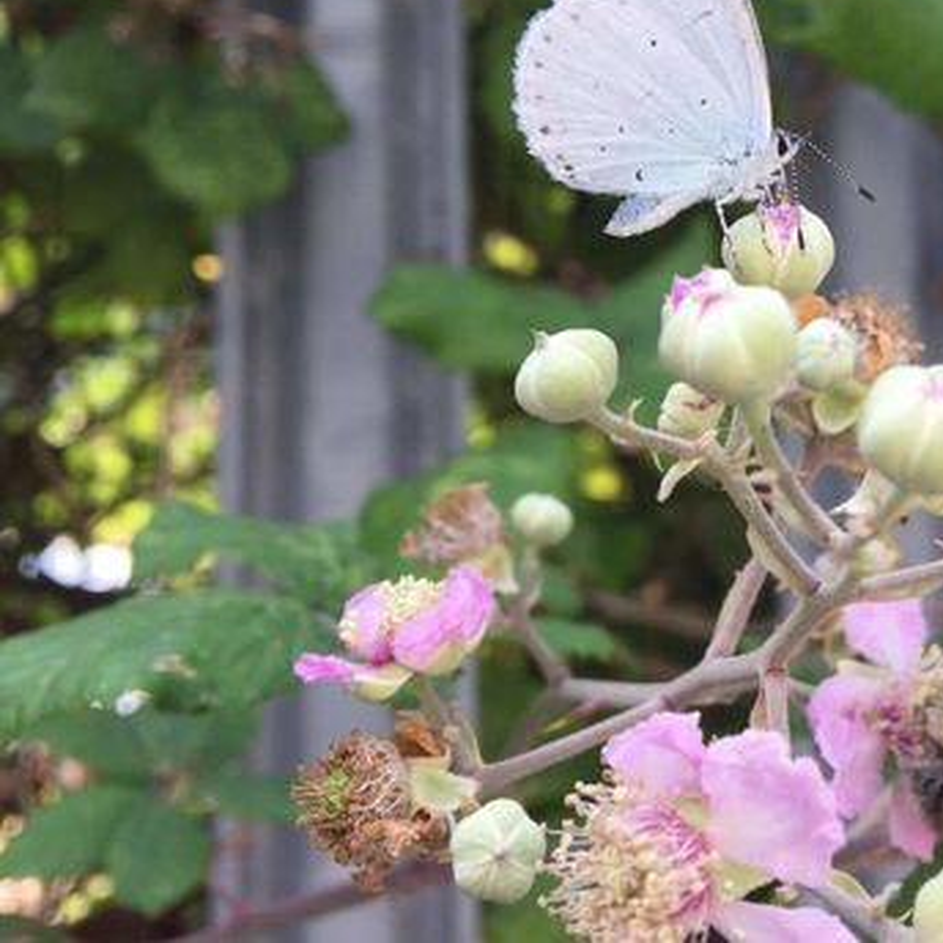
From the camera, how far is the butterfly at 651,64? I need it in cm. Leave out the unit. 22.0
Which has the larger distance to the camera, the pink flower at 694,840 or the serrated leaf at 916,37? serrated leaf
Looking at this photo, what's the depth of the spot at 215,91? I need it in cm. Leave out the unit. 31.9
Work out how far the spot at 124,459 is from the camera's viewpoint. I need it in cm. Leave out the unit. 35.9
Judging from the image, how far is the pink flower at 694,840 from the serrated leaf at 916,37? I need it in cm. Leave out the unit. 13.6
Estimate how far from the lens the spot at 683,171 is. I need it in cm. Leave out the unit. 22.0
